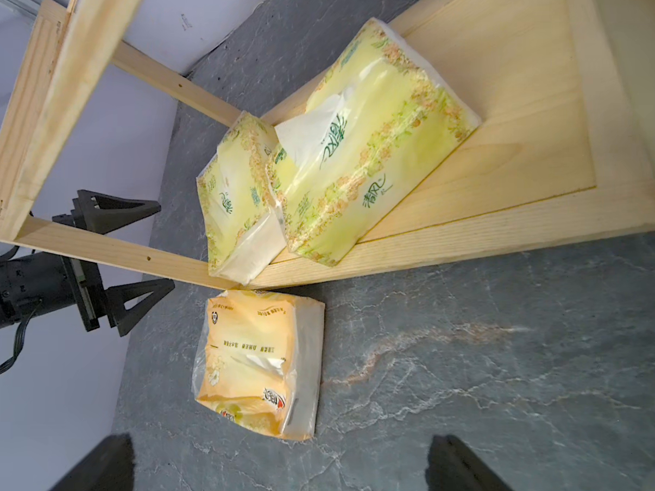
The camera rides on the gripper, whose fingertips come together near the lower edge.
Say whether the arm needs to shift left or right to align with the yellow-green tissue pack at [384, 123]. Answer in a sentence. Pretty sure it's right.
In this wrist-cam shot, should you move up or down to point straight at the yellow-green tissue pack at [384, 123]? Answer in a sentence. The gripper should go up.
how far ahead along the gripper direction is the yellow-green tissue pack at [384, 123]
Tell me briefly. 0.150 m along the approach axis.
